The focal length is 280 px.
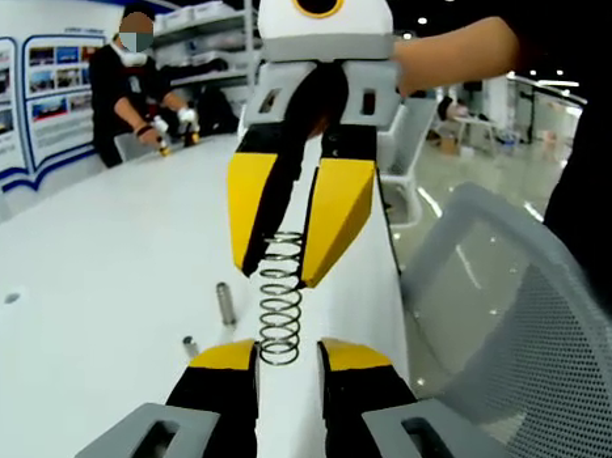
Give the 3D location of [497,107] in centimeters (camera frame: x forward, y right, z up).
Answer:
(420.5, 390.7, 230.8)

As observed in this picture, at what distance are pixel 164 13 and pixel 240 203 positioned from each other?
3.777 m

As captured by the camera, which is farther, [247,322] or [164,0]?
[164,0]

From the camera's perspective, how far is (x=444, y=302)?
286 millimetres

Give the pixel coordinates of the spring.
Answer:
(279,296)

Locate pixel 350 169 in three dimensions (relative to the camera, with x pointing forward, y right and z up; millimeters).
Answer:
(98, 16, 21)

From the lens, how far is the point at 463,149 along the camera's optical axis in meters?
3.964

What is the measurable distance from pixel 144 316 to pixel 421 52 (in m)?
0.434

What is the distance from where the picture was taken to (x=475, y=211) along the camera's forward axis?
0.931ft

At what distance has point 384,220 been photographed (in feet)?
1.786

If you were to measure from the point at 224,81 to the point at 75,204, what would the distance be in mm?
2052

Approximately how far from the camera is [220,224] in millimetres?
534

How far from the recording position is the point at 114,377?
0.208 meters

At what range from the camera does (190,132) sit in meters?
1.357

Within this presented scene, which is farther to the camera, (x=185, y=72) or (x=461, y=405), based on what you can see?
(x=185, y=72)

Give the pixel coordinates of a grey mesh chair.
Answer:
(537, 334)

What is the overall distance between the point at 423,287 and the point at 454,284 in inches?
1.92

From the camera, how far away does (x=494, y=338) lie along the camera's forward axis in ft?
0.665

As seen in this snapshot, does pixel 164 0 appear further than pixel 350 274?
Yes
